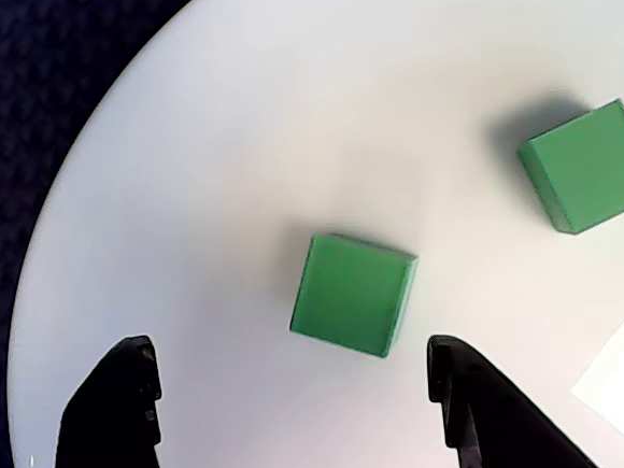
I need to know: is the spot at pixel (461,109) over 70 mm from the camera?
yep

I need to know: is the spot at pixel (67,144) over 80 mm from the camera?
yep

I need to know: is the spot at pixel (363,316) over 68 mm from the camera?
yep

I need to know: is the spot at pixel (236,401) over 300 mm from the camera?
nope

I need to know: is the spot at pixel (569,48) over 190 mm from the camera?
nope

